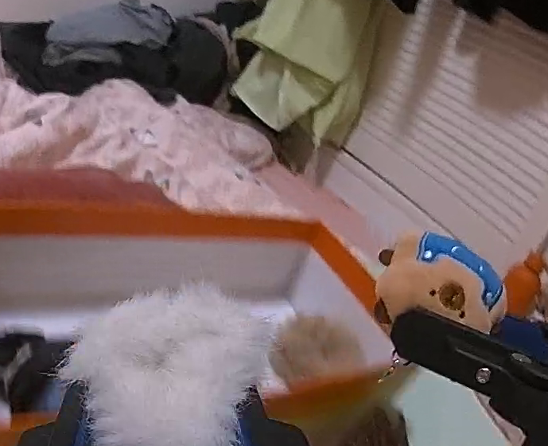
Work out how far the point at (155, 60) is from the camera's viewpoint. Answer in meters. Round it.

1.09 m

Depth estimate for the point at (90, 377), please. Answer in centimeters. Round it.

10 cm

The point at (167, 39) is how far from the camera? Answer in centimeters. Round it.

115 cm

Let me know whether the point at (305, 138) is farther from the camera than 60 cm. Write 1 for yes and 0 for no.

1

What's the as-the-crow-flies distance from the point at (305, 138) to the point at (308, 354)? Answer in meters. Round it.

0.99 m

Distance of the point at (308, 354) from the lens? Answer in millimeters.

274 mm

